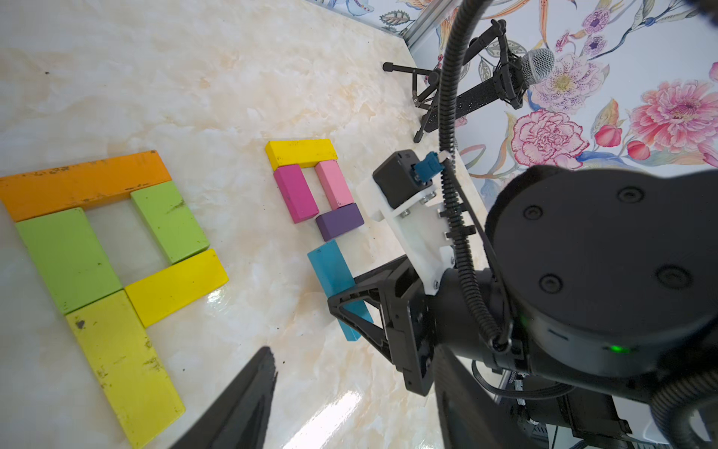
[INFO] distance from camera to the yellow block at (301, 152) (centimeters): 30
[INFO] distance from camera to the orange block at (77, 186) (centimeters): 17
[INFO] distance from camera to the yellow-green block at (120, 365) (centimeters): 16
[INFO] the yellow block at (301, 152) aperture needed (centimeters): 3
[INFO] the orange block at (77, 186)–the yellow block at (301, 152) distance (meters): 0.19
